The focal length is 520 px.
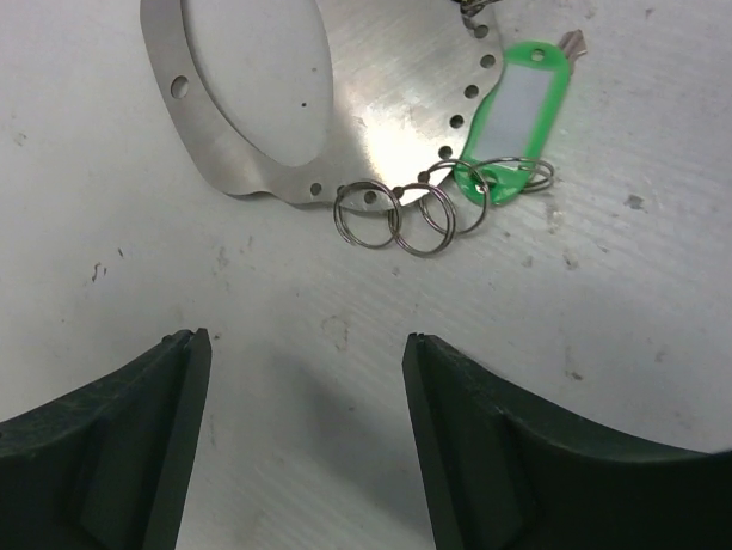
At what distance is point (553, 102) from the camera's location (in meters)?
0.154

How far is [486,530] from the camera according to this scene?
3.30 inches

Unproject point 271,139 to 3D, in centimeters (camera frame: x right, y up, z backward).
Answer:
(-3.4, 4.9, -18.6)

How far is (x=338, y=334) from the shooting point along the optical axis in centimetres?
17.5

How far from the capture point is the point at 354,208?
172 millimetres

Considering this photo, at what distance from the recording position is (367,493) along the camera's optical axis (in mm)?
170

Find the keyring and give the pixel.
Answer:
[368, 215]

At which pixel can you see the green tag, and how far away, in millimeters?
(518, 112), 156 millimeters

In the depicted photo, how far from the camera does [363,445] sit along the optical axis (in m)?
0.171

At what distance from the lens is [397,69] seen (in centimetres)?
16.9

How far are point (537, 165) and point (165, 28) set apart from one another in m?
0.156

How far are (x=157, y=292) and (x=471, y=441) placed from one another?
5.98 inches

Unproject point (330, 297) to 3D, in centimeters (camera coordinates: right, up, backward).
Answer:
(-1.2, -0.8, -17.6)

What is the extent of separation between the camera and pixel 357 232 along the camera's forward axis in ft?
0.570

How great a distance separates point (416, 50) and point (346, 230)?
6.1 cm

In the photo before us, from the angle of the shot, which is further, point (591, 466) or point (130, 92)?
point (130, 92)

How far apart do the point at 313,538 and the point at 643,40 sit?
182 millimetres

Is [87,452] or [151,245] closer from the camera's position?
[87,452]

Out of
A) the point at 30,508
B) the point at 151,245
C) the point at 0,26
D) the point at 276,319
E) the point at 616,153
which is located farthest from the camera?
the point at 0,26
